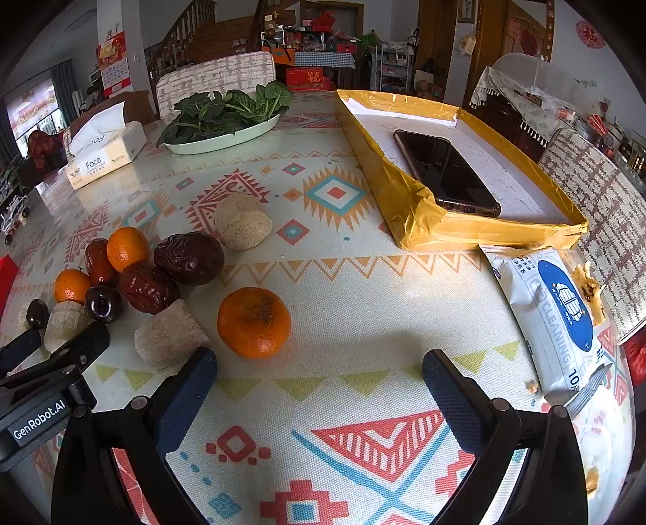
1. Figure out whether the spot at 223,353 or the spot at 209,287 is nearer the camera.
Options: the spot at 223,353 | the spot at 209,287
the spot at 223,353
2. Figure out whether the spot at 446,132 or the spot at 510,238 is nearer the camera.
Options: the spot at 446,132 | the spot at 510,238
the spot at 510,238
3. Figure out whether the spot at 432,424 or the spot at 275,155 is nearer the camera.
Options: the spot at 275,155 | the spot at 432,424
the spot at 432,424
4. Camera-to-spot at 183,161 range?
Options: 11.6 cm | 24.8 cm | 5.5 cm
24.8 cm
